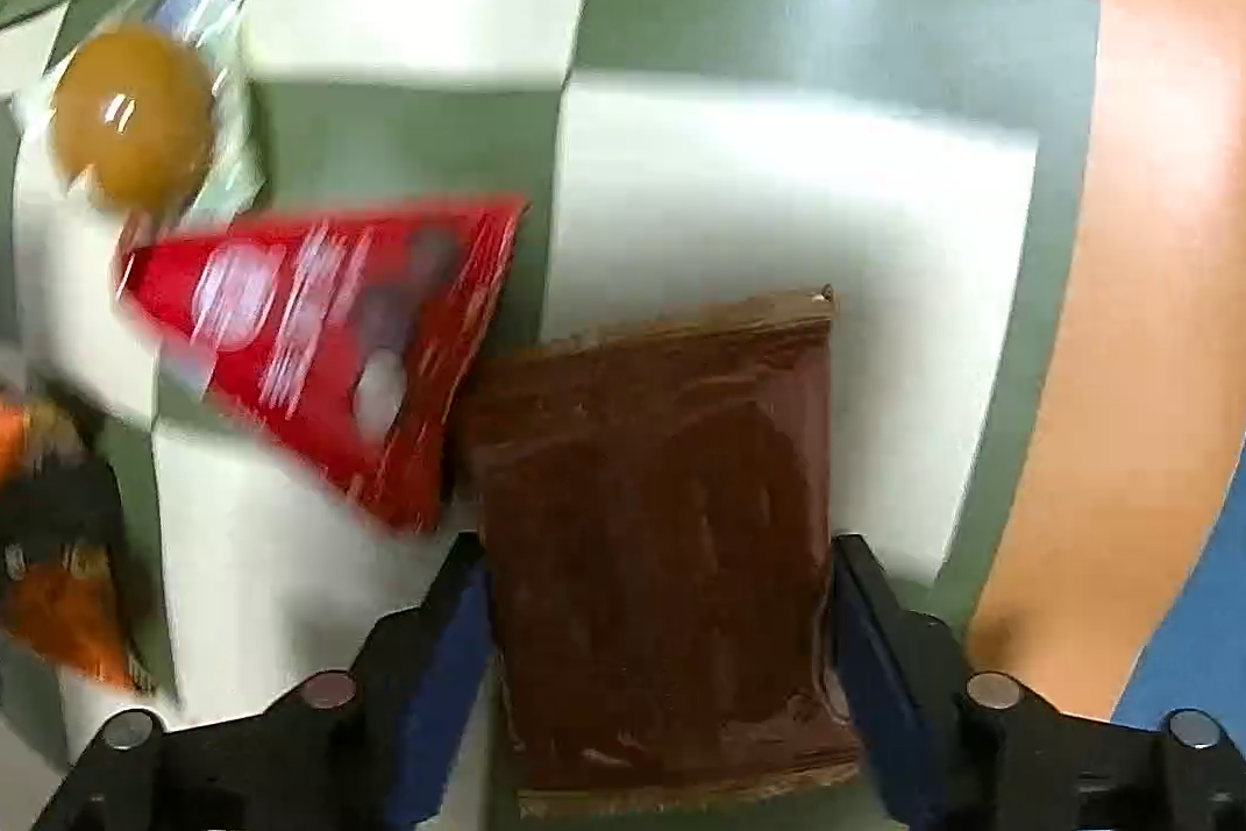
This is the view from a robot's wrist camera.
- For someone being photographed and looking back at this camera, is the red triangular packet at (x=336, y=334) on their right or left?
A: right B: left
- A
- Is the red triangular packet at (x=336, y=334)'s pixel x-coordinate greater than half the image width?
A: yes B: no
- B
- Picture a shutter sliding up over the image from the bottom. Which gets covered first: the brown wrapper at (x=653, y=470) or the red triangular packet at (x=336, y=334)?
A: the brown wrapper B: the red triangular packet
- A
